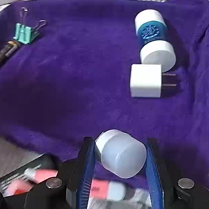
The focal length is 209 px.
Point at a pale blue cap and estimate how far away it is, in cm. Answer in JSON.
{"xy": [122, 153], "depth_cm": 10.2}
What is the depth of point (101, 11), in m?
0.28
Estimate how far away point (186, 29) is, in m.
0.24
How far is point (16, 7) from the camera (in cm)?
31.4
